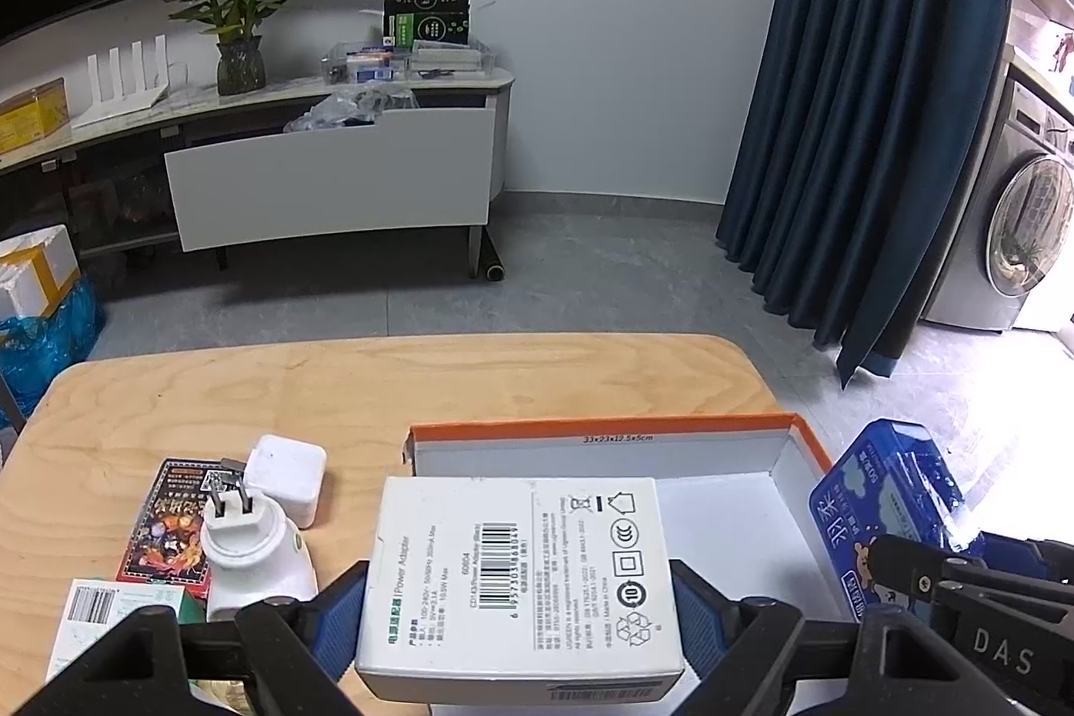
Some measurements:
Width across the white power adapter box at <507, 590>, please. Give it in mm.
73 millimetres
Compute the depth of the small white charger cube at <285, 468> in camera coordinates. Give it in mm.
283 millimetres
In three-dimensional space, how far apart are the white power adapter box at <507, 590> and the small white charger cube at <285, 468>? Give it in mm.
194 millimetres
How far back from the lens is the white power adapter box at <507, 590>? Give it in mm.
132 millimetres
